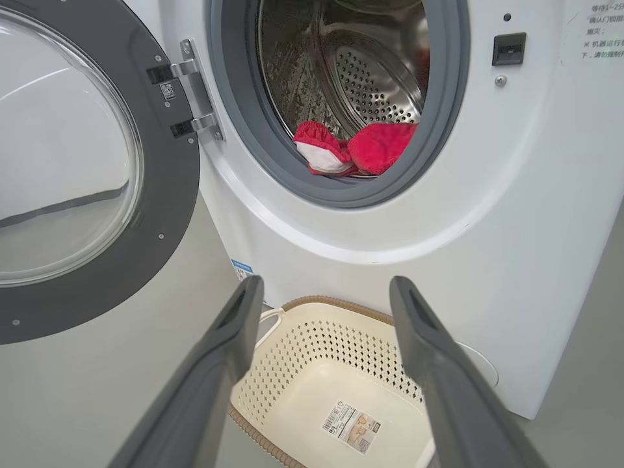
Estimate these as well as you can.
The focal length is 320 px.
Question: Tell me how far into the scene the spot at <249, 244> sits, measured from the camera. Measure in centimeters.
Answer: Maybe 61.4cm.

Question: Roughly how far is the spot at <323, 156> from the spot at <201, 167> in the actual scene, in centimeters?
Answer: Roughly 23.4cm.

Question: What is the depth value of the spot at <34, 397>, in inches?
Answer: That's 25.8in.

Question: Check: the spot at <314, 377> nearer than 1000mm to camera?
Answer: yep

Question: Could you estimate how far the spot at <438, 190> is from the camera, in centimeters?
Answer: Somewhere near 34.4cm.

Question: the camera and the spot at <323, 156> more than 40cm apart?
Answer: yep

